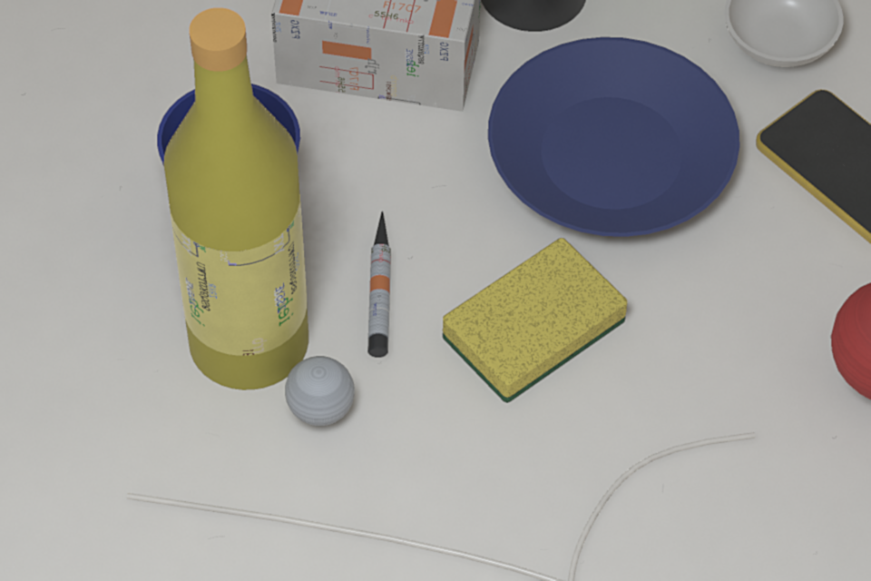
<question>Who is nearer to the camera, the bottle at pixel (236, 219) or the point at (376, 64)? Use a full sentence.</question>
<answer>Of the bottle at pixel (236, 219) and the point at (376, 64), nearest the camera position is the bottle at pixel (236, 219).</answer>
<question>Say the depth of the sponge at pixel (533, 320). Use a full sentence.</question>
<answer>In camera coordinates, the sponge at pixel (533, 320) has a depth of 154 cm.</answer>
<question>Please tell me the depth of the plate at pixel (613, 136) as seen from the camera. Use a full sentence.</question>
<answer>The range from the camera to the plate at pixel (613, 136) is 165 cm.</answer>
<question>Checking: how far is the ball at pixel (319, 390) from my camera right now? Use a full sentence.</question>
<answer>Relative to the camera, the ball at pixel (319, 390) sits at a depth of 149 cm.</answer>
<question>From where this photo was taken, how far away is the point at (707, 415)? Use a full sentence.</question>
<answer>The camera sees the point at (707, 415) at a depth of 153 cm.</answer>
